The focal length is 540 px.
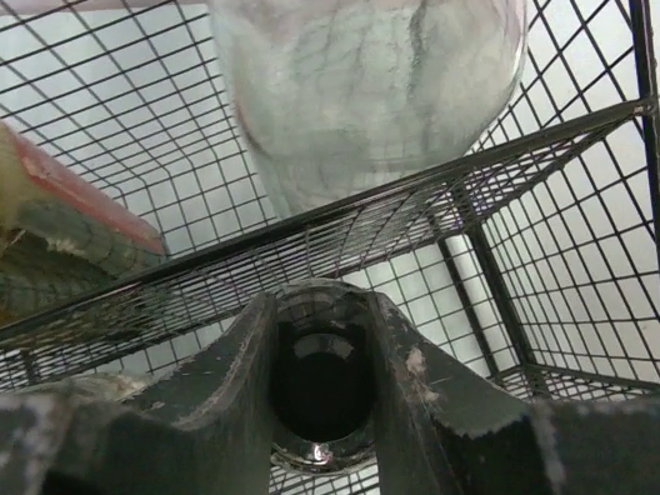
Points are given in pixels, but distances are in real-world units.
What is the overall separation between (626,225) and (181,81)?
279mm

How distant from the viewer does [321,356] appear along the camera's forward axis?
12.8 cm

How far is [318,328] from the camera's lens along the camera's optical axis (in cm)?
13.7

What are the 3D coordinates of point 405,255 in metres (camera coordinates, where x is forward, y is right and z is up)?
(0.306, 0.043, -0.005)

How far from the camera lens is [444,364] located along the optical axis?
9.4 centimetres

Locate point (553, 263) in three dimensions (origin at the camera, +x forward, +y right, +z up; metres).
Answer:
(0.309, 0.128, -0.009)

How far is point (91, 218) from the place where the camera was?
16.2 cm

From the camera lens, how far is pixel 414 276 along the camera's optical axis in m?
0.31

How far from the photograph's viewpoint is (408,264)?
307mm

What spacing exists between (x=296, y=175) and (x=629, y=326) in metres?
0.27

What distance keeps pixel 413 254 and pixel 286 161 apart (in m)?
0.21

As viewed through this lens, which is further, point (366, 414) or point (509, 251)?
point (509, 251)

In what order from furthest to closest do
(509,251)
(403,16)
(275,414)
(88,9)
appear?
1. (88,9)
2. (509,251)
3. (275,414)
4. (403,16)

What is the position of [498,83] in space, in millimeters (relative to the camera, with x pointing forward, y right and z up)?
(94, 29, 29)

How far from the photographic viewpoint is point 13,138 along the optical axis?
12.5 cm

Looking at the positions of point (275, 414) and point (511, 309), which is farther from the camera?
point (511, 309)

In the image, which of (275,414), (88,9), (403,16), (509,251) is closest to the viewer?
(403,16)

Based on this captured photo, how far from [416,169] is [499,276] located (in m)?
0.18

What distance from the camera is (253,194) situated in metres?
0.31

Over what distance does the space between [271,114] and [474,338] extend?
9.44 inches

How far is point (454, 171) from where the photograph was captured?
119 mm

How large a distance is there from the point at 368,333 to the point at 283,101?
0.07m
